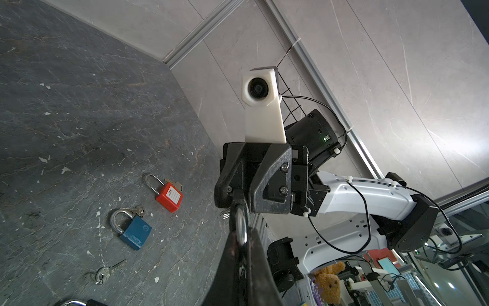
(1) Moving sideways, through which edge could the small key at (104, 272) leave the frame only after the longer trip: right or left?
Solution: Right.
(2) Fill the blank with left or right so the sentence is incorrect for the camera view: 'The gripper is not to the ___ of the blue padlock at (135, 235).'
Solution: Right.
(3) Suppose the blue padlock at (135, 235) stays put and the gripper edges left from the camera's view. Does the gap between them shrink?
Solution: Yes.
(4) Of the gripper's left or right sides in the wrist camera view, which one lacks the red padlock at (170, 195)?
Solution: Right.
